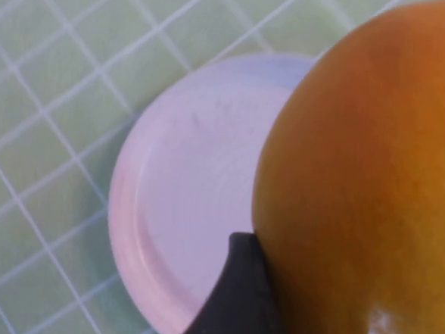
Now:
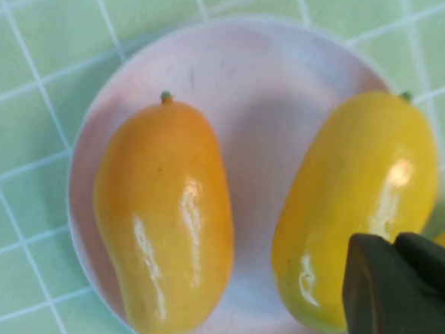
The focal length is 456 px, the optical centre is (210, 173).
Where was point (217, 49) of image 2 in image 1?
[210, 93]
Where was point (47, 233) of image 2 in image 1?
[101, 288]
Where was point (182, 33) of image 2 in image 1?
[178, 85]
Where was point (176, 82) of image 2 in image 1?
[184, 128]
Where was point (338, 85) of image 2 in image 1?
hidden
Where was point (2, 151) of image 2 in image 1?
[54, 223]
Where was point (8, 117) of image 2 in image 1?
[56, 193]
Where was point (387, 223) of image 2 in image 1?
hidden
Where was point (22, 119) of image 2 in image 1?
[67, 192]
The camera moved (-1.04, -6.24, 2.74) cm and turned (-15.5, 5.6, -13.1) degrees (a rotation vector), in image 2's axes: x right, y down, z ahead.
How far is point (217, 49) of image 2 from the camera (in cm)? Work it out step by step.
Same point in image 1: (210, 93)
Lens distortion: small
Corrected for the turn = (210, 93) rotated by (15.5, -5.6, 13.1) degrees = (198, -46)
Disparity in y = -46 - 49 = -95 px
Pixels from centre = -46 - 173 = -219 px
Depth = (focal length * move down - pixels from centre * move ahead) / disparity = (456 * (-6.24) - (-219) * 2.74) / (-95) = (-2845.44 - (-600.06)) / (-95) = -2245.38 / (-95) = 23.6 cm
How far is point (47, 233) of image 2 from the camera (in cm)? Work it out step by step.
Same point in image 1: (101, 288)
Lens distortion: small
Corrected for the turn = (101, 288) rotated by (15.5, -5.6, 13.1) degrees = (46, 132)
Disparity in y = 132 - 233 = -101 px
Pixels from centre = 132 - 173 = -41 px
Depth = (focal length * move down - pixels from centre * move ahead) / disparity = (456 * (-6.24) - (-41) * 2.74) / (-101) = (-2845.44 - (-112.34)) / (-101) = -2733.1 / (-101) = 27.1 cm
